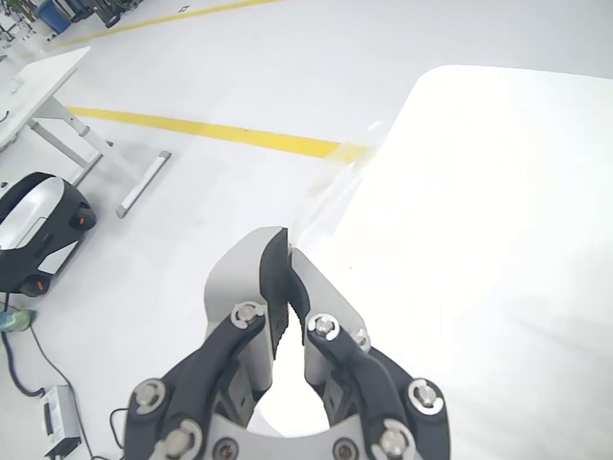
the power brick major axis length:
27.9 cm
